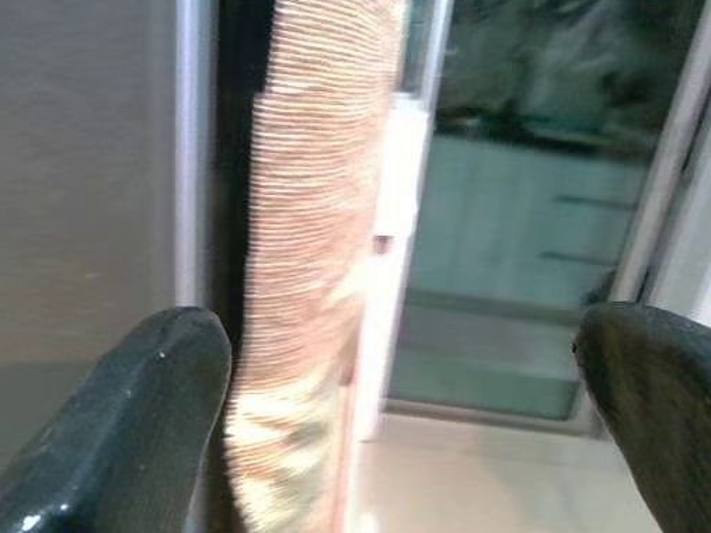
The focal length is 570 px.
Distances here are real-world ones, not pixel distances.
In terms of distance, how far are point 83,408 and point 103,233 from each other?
0.354 feet

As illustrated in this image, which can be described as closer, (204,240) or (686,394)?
(686,394)

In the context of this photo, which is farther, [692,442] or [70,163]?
[70,163]

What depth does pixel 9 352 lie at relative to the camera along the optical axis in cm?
17.9

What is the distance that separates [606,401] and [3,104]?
0.158m

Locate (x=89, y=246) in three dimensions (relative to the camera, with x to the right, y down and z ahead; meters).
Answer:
(-0.076, -0.006, 0.163)

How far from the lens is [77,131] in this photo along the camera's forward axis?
0.150m

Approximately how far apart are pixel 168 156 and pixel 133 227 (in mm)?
24

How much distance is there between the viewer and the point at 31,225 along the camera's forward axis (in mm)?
162

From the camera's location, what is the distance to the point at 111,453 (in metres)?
0.060

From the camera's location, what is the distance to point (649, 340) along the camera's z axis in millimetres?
79

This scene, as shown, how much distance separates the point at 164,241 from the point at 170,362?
0.300 ft

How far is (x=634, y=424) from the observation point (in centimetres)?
8.3

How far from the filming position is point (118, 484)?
0.198 feet

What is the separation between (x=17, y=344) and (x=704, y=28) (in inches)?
55.29

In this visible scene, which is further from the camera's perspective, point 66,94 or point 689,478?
point 66,94

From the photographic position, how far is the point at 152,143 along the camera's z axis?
0.149 m

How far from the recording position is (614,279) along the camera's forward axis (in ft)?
4.645

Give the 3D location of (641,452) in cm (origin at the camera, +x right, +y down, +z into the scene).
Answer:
(4.1, 2.6, 8.0)

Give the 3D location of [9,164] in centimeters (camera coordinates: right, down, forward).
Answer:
(-9.5, -2.8, 15.5)
